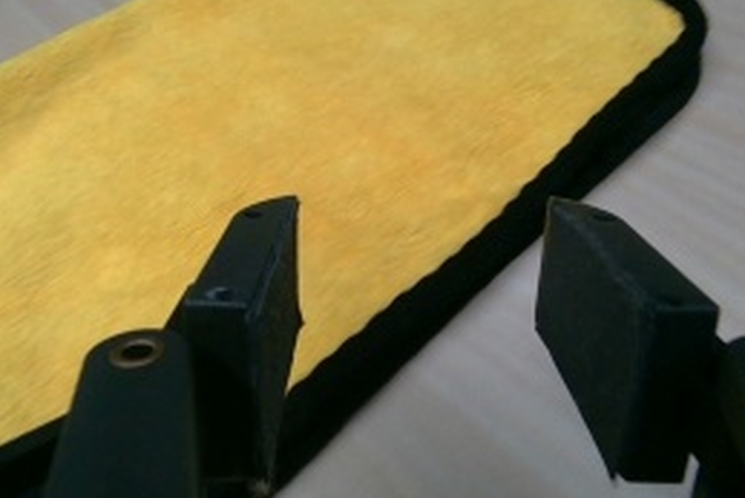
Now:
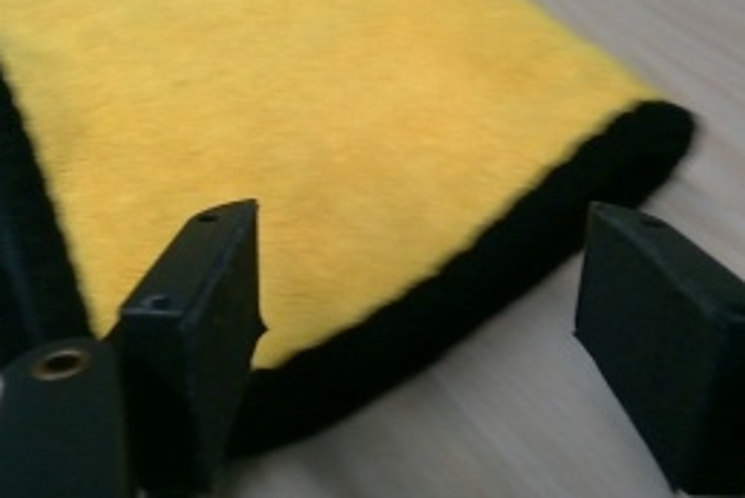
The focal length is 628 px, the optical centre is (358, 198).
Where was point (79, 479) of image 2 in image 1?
on the gripper
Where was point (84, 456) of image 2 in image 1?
on the gripper
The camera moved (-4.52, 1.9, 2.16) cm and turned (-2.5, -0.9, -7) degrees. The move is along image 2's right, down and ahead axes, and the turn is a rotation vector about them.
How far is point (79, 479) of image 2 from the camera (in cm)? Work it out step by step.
In image 1: it moves with the camera, so can't triangulate
Depth ≈ 5.0 cm
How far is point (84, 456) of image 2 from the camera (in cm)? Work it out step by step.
In image 1: it moves with the camera, so can't triangulate
Depth ≈ 5.2 cm
